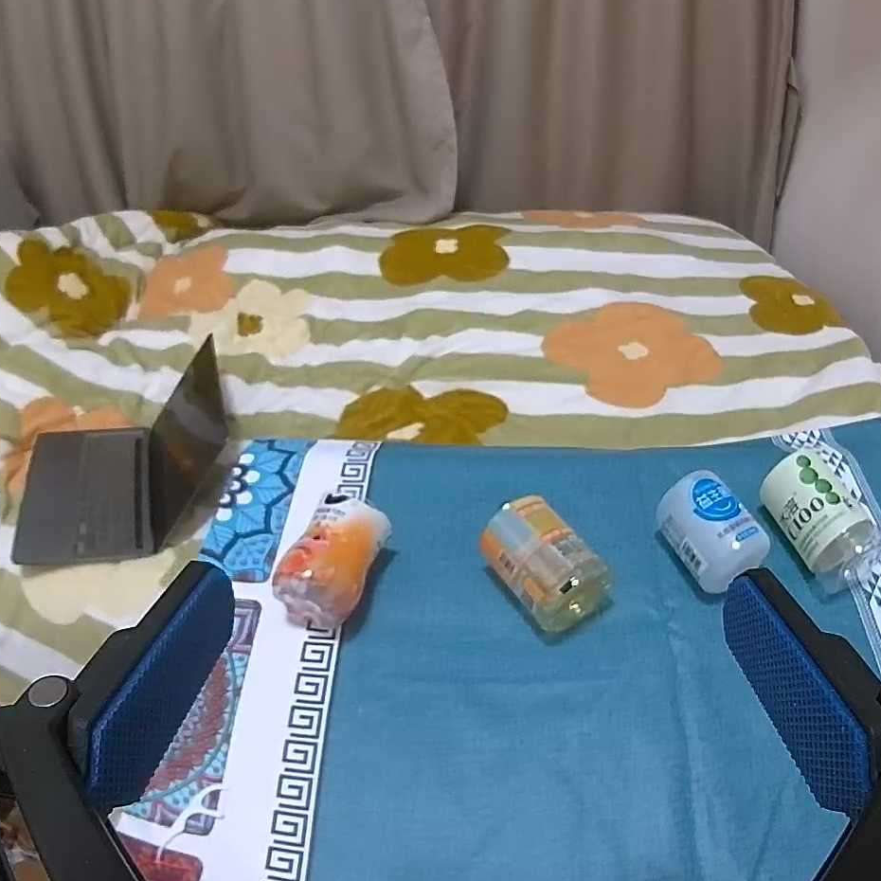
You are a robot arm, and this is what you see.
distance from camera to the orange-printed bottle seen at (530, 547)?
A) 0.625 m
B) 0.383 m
B
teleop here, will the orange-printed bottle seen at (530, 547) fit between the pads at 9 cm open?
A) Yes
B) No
A
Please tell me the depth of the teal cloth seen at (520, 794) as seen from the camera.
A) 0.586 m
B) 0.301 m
B
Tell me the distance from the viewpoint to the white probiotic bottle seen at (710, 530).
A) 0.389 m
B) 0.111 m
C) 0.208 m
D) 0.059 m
A
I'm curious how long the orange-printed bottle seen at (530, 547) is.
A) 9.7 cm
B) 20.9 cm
A
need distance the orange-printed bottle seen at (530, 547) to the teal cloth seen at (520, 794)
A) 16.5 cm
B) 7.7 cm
A
